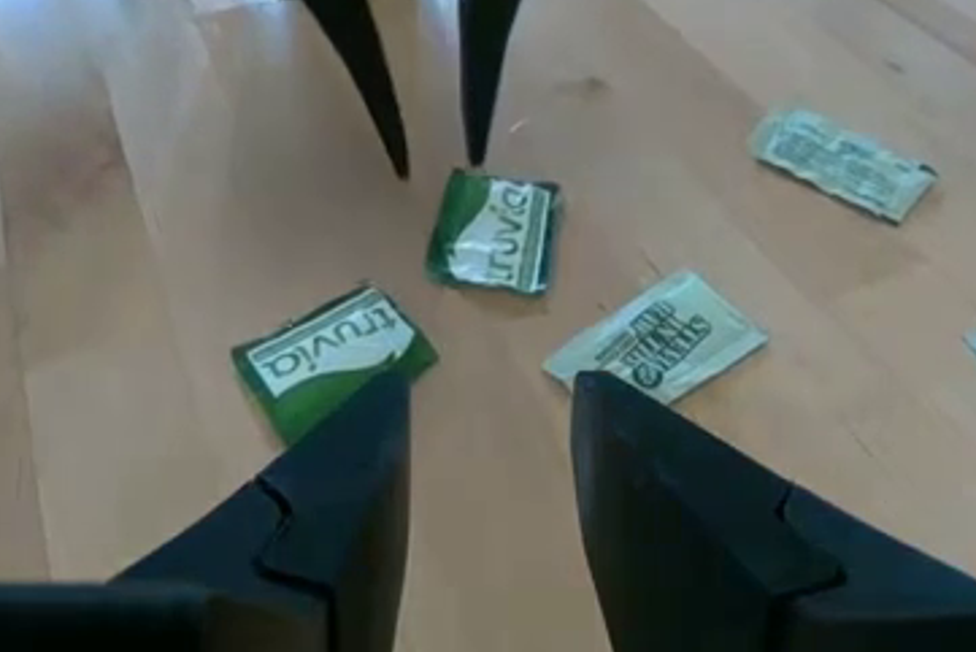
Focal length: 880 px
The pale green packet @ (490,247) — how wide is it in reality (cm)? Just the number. 4.0
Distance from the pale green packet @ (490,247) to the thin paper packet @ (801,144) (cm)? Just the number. 12.8
